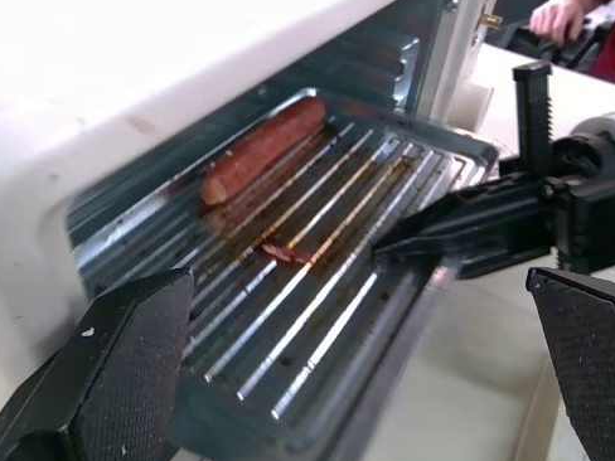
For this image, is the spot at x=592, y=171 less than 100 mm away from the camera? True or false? False
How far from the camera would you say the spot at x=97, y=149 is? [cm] About 8.3 cm
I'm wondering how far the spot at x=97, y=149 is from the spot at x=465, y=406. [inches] About 9.2 in
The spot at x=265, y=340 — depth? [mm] About 190 mm
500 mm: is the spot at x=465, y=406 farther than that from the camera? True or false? False
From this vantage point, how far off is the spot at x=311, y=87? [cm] About 33.1 cm
